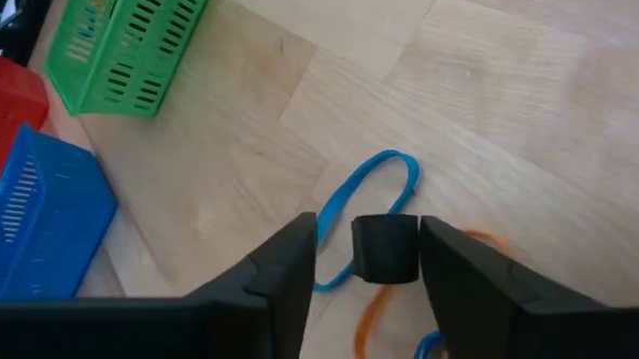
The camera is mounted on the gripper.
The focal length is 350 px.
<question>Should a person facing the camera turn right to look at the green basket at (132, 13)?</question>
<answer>yes</answer>
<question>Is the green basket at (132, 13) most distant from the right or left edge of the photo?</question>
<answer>right</answer>
